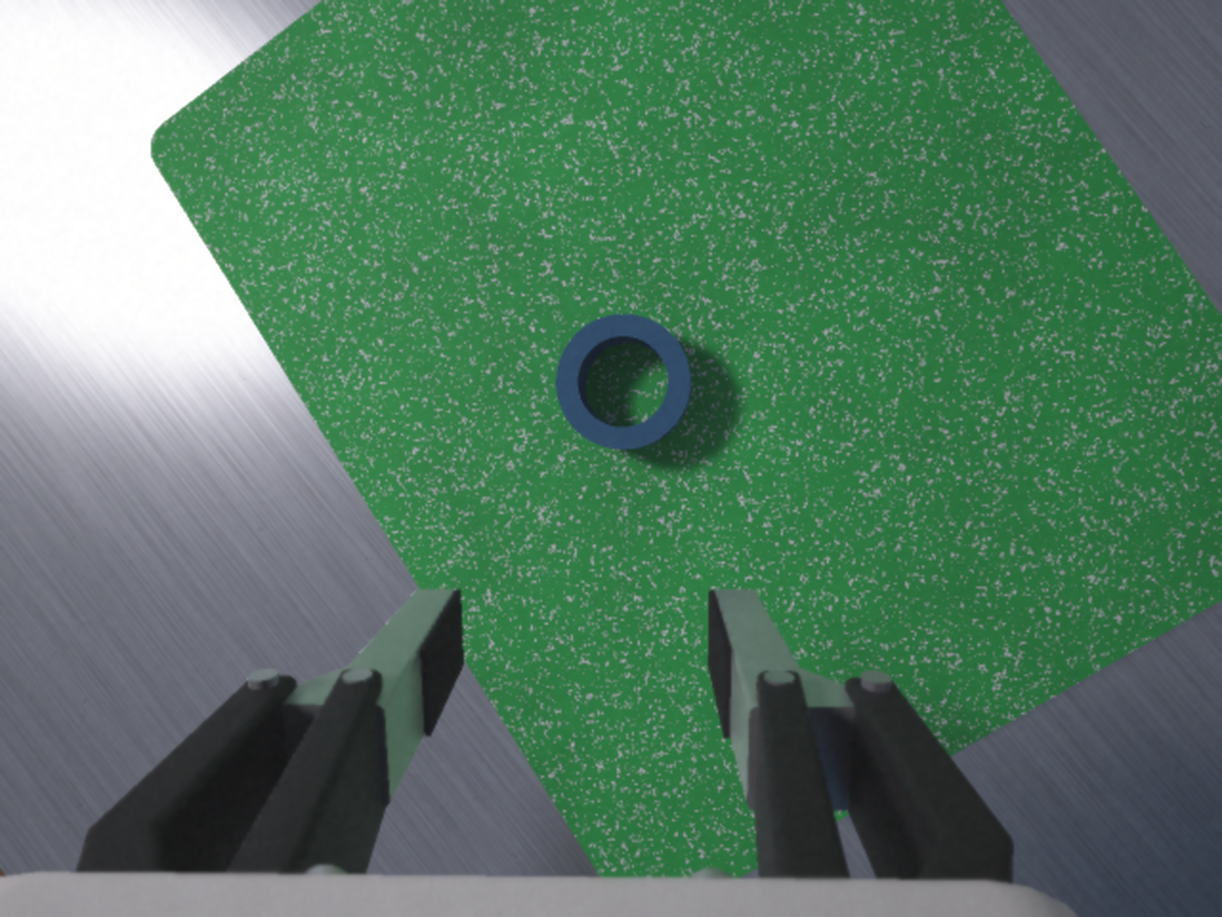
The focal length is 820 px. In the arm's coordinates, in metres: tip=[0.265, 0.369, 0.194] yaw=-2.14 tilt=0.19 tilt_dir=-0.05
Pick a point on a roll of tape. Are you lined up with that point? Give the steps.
Roll of tape: at (585, 358)
Spot straight below the gripper: (636, 551)
Offset right in the picture ≈ -0.017 m
Offset up in the picture ≈ 0.071 m
Picture right, in the arm's axes = (cos(yaw), sin(yaw)) = (cos(-2.14), sin(-2.14)) = (-0.539, -0.842)
Picture up, in the arm's axes = (-sin(yaw), cos(yaw)) = (0.842, -0.539)
Move = offset right * picture right + offset up * picture up = -0.017 * (-0.539, -0.842) + 0.071 * (0.842, -0.539) = (0.069, -0.024) m
Target = tip + move = (0.265, 0.369) + (0.069, -0.024) = (0.334, 0.345) m
Distance to move = sqrt(0.069^2 + (-0.024)^2) = 0.073 m
Lined up (within 0.02 m)? 0.073 >= 0.02, so no
